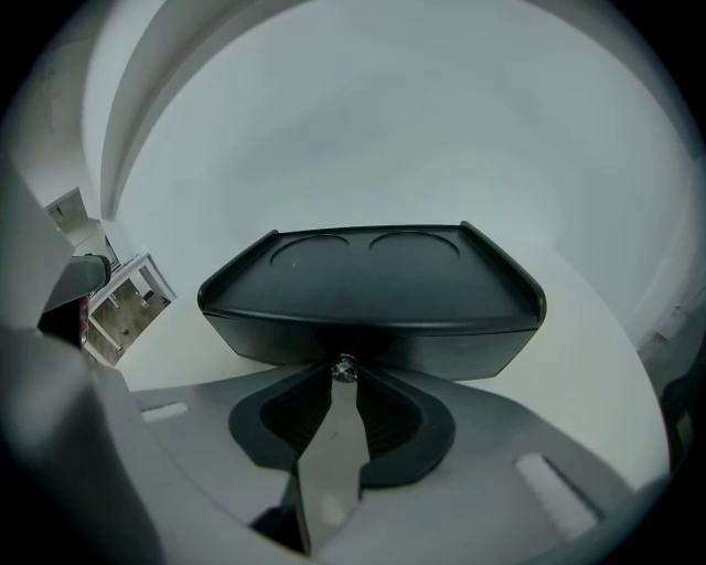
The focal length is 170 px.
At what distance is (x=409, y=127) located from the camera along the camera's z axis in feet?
0.764

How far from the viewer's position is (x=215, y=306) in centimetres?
11.0

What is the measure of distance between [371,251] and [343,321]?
8.4 centimetres

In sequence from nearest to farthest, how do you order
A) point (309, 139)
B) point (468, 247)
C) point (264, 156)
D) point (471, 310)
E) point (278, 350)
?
point (471, 310) < point (278, 350) < point (468, 247) < point (309, 139) < point (264, 156)

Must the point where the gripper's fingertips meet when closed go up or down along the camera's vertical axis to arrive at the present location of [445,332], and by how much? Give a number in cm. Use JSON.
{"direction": "up", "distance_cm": 2.4}

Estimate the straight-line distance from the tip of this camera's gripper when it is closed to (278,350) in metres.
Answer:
0.049

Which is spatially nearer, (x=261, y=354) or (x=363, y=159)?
(x=261, y=354)

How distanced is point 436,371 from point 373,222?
1.024 ft

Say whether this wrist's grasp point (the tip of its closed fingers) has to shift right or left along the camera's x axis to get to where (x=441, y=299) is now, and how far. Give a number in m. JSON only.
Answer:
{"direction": "right", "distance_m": 0.064}

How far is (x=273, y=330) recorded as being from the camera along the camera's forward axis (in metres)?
0.102

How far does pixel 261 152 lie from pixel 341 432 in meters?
0.504

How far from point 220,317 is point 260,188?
1.264 ft

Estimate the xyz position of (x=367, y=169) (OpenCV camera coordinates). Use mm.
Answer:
(35, -218, 298)

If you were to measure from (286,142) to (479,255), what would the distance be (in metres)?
0.413

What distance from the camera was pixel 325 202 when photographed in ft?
1.175

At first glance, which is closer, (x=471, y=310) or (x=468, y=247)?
(x=471, y=310)

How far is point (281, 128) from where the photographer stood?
276 mm

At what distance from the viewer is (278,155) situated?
312 millimetres

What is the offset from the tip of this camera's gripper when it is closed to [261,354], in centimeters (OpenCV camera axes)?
(-7.1, 1.5, 2.3)

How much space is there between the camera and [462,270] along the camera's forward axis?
11.7 centimetres

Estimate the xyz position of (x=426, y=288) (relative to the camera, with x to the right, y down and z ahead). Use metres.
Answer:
(0.051, 0.007, 0.106)

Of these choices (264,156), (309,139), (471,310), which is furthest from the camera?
(264,156)

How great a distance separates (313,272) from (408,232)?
0.117m

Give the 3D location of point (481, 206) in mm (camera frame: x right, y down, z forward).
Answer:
(270, -147, 275)

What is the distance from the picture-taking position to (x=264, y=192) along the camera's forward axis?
0.369 m

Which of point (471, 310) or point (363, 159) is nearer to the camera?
point (471, 310)

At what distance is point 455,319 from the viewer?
0.082 metres
